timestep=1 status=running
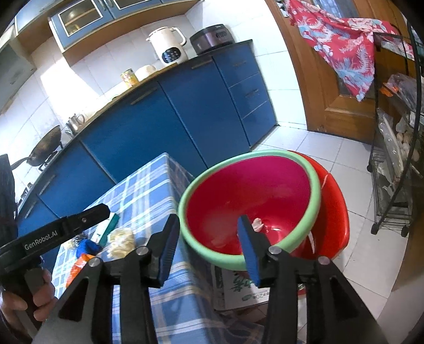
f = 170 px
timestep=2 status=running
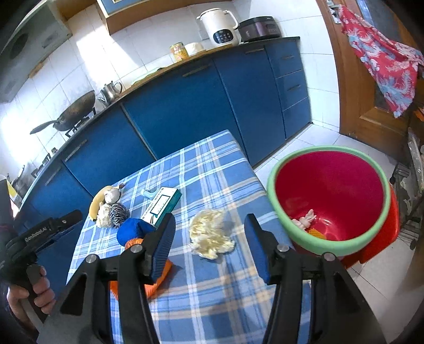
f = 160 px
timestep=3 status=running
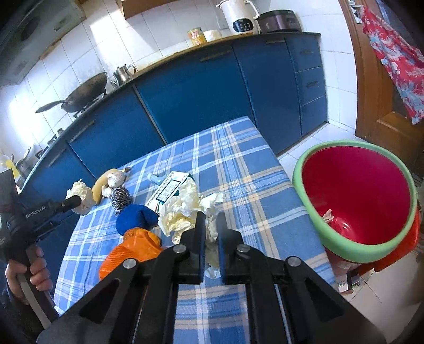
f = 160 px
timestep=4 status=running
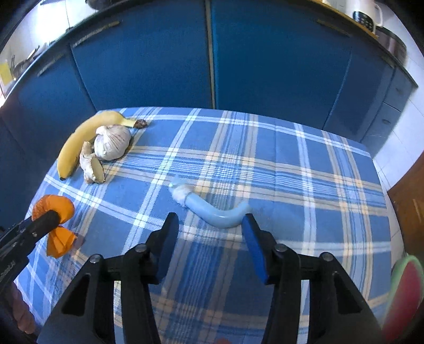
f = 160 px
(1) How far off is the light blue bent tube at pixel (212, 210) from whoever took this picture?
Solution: 0.133 m.
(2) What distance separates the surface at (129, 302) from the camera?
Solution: 0.042 m.
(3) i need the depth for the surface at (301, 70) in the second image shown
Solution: 0.905 m.
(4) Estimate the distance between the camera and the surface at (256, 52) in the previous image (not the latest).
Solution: 0.613 m.
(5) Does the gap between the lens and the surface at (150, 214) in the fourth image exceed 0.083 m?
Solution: Yes.
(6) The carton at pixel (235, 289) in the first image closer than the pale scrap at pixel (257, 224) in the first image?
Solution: Yes.
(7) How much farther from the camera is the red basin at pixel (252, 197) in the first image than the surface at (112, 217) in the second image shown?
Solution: 0.100 m.
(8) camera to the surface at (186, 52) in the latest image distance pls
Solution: 0.314 m.
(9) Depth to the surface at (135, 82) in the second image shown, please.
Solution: 0.864 m.
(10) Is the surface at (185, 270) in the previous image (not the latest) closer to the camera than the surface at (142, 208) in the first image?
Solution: Yes.
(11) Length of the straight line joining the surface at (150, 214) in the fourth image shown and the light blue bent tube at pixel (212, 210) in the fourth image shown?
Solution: 0.060 m.
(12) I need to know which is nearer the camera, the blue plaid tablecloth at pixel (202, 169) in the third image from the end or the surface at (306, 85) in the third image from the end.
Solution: The blue plaid tablecloth at pixel (202, 169) in the third image from the end.
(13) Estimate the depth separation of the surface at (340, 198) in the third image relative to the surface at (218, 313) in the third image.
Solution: 0.196 m.
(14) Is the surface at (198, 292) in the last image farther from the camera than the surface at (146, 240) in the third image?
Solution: No.
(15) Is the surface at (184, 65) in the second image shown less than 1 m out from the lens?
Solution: Yes.
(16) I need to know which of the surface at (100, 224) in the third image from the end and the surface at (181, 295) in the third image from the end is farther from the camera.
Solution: The surface at (100, 224) in the third image from the end.
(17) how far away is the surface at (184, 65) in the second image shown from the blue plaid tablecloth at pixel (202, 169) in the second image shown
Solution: 0.535 m.
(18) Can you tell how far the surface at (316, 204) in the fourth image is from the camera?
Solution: 0.135 m.
